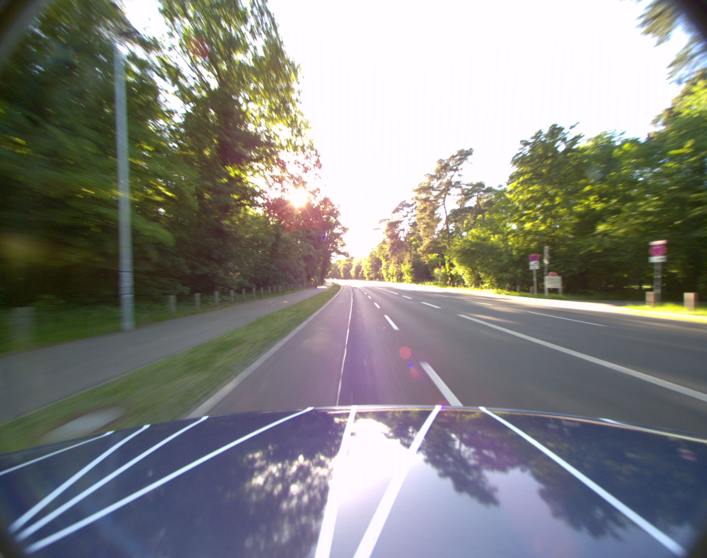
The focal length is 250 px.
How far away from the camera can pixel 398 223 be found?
6180 cm

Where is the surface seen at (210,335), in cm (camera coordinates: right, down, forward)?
(-440, 163, 755)

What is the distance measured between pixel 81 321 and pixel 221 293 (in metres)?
8.12

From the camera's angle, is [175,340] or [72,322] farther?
[72,322]

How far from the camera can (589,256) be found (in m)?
18.9

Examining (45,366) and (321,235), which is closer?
(45,366)

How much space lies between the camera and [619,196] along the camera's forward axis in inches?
909

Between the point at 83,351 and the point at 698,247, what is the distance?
111 feet

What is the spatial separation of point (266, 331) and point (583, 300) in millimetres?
21649

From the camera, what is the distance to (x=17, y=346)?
5.38 metres

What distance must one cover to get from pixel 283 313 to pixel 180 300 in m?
7.21

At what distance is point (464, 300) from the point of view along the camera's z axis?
16945 millimetres

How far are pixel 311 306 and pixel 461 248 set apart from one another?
75.5 feet

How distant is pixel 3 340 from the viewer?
6.13 m

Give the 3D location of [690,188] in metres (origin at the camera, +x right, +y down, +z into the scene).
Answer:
(26.83, -7.44, 19.85)

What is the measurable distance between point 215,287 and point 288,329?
1006 centimetres

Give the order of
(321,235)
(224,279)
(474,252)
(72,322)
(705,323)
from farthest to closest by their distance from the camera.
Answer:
(321,235) > (474,252) > (224,279) > (705,323) > (72,322)

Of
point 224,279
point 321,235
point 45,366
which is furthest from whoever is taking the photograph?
point 321,235

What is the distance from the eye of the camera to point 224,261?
15859 millimetres

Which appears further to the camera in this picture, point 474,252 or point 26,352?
point 474,252

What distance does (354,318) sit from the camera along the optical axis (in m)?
10.5

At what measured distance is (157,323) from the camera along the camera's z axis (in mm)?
9034

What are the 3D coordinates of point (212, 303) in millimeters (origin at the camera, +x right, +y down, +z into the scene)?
(-8672, 1321, 15146)
